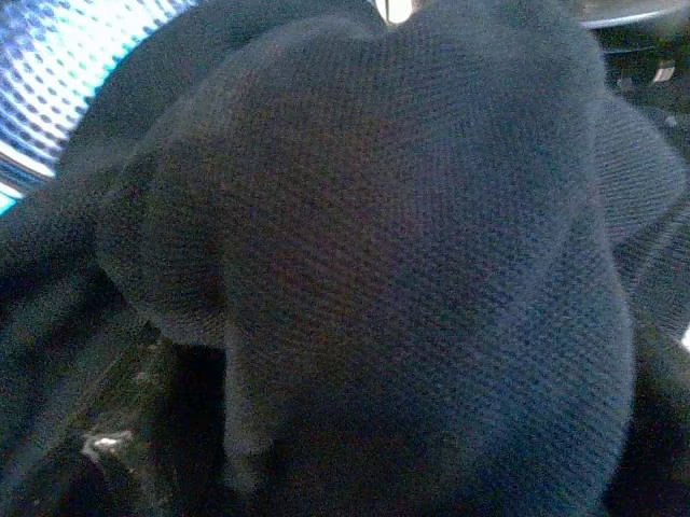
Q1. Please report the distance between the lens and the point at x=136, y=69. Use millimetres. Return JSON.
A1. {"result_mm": 90}

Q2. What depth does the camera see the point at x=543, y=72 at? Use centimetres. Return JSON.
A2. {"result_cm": 6.1}

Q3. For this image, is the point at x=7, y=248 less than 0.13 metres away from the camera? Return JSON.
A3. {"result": true}

